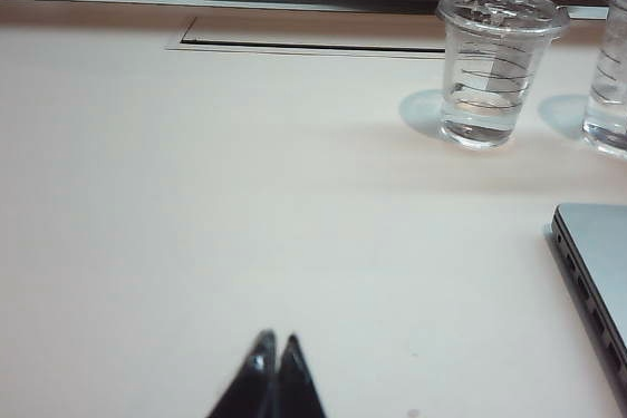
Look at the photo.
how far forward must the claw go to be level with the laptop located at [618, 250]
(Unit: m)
0.169 meters forward.
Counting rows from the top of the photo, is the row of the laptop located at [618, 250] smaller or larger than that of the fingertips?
The row number is smaller for the laptop located at [618, 250].
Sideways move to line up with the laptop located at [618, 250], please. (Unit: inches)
Around 6.9 inches right.
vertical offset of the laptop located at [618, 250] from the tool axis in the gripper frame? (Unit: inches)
Go 4.5 inches down.
